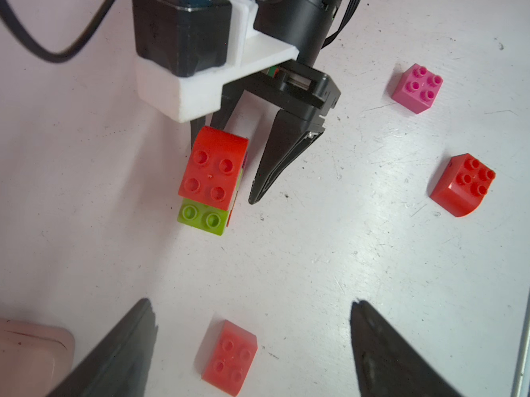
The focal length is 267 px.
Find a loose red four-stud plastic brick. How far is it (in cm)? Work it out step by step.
Location: (230, 357)
Edge pixels: (213, 351), (250, 366)
Apparent size = sqrt((250 - 213)**2 + (366 - 351)**2) = 40 px
Actual size ~ 3.2 cm
Distance = focal length * actual size / apparent size = 267 * 3.2 / 40 = 21.4 cm
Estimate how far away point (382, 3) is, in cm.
28.9
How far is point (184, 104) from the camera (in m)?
0.114
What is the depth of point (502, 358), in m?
0.242
